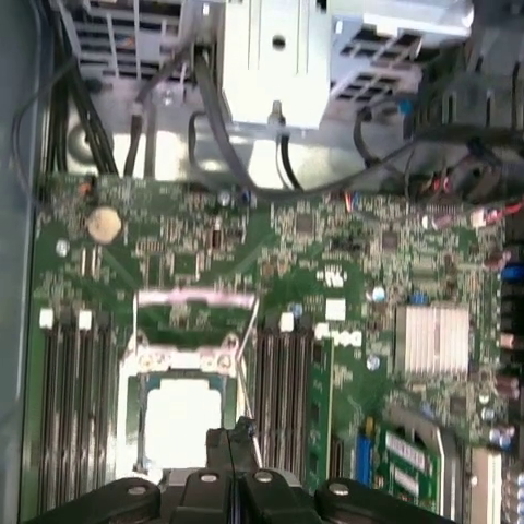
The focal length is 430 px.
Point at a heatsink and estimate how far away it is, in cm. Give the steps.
Pixel: (433, 338)
Opposite edges: (432, 306), (432, 376)
Size in pixels = 376 - 306 = 70 px
True size: about 4.4 cm
Distance from the camera = focal length * true size / size in pixels = 430 * 4.4 / 70 = 27.0 cm
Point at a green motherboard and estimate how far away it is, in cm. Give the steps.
Pixel: (190, 310)
Opposite edges: (29, 346), (496, 366)
Size in pixels = sqrt((496 - 29)^2 + (366 - 346)^2) = 467 px
True size: about 29.9 cm
Distance from the camera = focal length * true size / size in pixels = 430 * 29.9 / 467 = 27.5 cm
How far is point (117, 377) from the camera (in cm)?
25.3
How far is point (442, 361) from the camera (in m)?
0.27
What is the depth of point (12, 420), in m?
0.23
